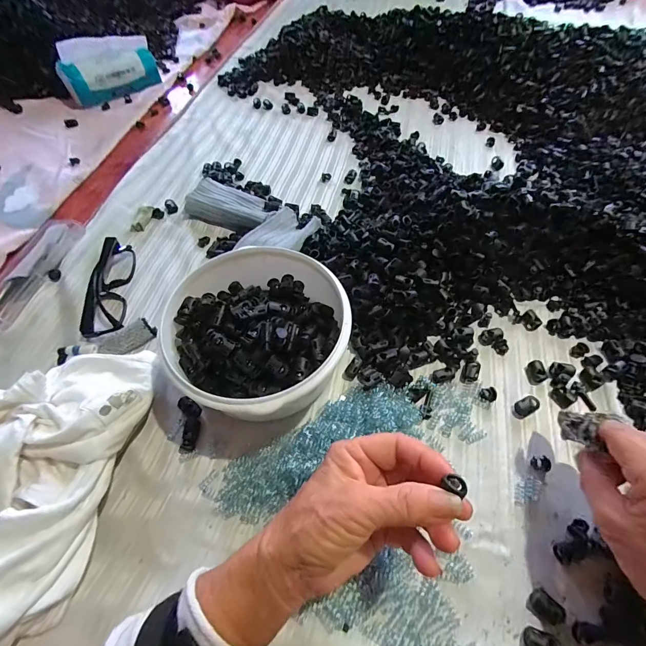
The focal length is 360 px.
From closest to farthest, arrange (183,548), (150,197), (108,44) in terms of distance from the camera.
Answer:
1. (183,548)
2. (150,197)
3. (108,44)

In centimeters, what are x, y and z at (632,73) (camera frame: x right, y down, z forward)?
(48.2, -38.9, 55.6)

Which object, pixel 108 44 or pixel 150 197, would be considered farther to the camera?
pixel 108 44

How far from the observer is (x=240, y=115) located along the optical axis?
64.8 cm

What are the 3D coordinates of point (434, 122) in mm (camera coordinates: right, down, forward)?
(187, -336, 597)

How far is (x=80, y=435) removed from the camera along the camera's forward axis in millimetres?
282

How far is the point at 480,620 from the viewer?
0.822 feet

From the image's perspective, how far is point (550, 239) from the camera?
0.398 metres

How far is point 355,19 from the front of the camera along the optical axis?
2.495 feet

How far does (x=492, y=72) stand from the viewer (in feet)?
1.999

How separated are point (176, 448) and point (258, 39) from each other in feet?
3.126

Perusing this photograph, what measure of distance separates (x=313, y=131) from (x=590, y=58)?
46.0cm

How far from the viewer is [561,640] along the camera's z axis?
9.64 inches

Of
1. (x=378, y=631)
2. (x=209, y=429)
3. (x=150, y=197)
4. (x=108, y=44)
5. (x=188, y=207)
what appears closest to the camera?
(x=378, y=631)

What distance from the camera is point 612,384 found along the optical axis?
1.104ft

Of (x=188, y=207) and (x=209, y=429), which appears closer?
(x=209, y=429)

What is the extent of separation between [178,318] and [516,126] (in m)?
0.584

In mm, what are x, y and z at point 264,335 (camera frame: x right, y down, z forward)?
(-49, 10, 296)

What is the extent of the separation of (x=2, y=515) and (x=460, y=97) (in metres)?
0.792

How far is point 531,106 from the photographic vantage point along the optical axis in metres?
0.565

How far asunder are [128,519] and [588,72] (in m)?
0.856

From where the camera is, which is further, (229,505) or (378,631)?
(229,505)

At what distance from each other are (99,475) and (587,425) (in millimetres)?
371
